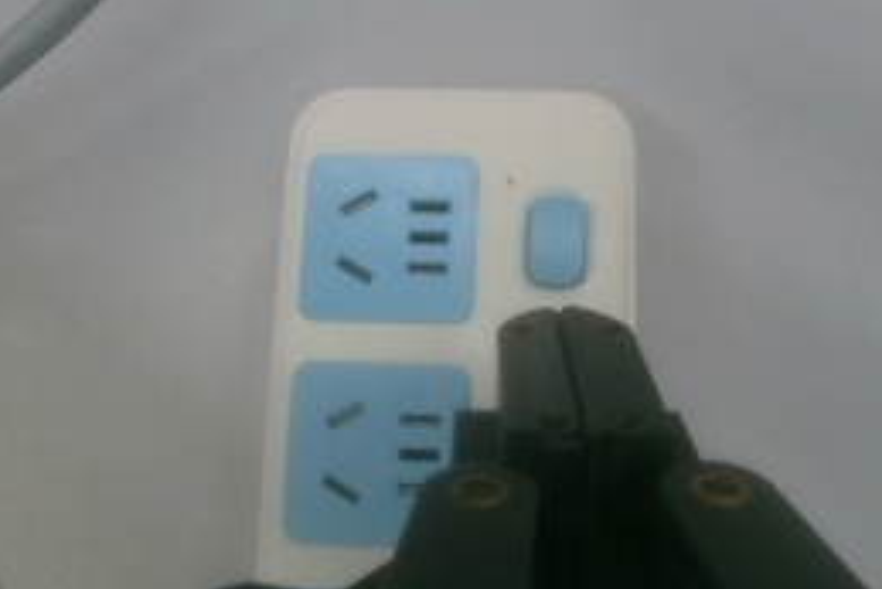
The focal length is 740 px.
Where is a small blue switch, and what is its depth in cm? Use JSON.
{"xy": [556, 243], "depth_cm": 14.4}
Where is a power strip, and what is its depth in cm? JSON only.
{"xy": [461, 199], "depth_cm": 14.7}
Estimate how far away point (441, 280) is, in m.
0.144
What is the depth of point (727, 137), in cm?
17.7
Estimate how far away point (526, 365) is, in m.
0.092
